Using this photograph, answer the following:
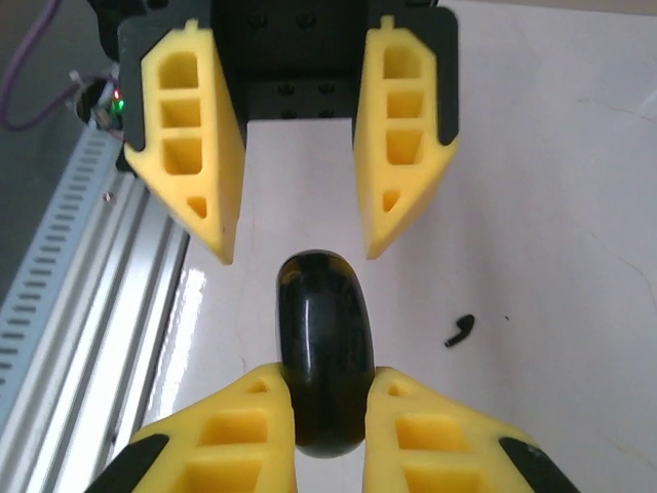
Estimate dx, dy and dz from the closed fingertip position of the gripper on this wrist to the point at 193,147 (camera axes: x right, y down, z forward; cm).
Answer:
(-3.8, -6.1, 1.8)

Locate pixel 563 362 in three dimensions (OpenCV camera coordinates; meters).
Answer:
(0.191, 0.094, 0.320)

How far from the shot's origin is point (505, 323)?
33.3cm

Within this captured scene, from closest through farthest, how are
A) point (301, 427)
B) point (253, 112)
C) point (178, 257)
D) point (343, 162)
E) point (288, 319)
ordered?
point (301, 427) → point (288, 319) → point (253, 112) → point (178, 257) → point (343, 162)

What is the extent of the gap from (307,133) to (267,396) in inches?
14.88

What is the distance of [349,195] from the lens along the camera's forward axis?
0.39m

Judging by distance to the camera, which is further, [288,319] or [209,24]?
[209,24]

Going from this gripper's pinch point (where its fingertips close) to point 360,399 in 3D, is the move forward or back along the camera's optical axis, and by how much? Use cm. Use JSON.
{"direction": "back", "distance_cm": 1.9}

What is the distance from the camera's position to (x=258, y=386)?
0.273 feet

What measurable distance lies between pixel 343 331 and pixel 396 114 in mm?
67

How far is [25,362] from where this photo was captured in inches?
11.98

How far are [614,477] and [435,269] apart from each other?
19.2cm

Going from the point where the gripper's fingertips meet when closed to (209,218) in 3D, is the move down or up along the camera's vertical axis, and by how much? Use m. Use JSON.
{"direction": "up", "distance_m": 0.041}

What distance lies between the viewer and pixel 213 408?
71 millimetres

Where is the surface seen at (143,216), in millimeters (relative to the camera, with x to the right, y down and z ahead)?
(-169, -27, 373)

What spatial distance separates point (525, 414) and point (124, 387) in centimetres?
30.1

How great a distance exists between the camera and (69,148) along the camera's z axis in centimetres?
40.3

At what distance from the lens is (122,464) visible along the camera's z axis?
5.4 cm

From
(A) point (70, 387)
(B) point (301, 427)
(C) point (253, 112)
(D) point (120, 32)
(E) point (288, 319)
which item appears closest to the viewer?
(B) point (301, 427)

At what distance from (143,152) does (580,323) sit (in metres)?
0.36

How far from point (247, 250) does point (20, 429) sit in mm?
208

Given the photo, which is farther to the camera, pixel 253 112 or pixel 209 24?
pixel 253 112

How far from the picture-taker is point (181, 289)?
1.108 feet

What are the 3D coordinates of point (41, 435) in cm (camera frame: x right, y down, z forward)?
(-20.0, 13.5, 28.1)

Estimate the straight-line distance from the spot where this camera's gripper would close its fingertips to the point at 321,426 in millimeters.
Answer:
15

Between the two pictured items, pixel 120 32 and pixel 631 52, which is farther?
pixel 631 52

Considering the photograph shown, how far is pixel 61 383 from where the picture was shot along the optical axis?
0.978 feet
